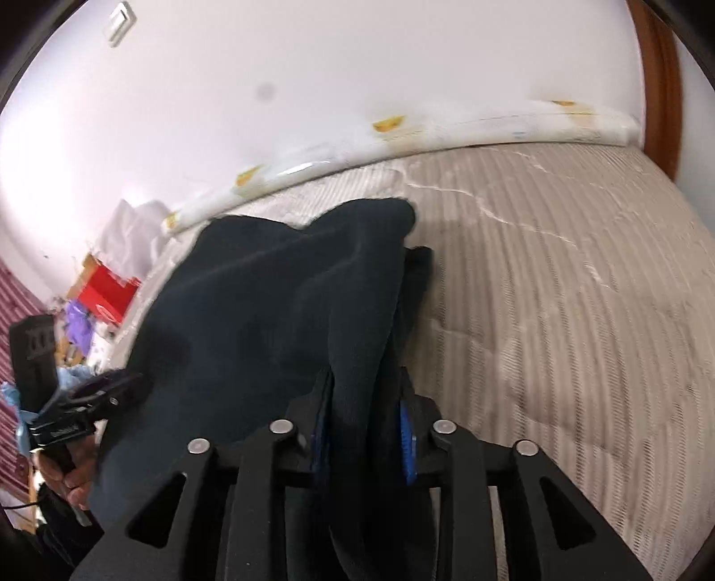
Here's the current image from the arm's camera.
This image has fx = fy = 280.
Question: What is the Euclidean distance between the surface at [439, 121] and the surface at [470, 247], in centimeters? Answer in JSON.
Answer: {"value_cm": 20.2}

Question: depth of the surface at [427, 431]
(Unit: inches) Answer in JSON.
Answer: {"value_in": 3.0}

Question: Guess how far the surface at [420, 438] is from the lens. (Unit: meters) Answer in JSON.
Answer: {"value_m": 0.074}

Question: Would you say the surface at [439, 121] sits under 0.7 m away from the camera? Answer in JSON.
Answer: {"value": true}

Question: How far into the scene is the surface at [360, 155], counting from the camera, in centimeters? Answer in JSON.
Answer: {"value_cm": 31.6}

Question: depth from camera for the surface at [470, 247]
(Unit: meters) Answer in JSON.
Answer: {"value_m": 0.211}

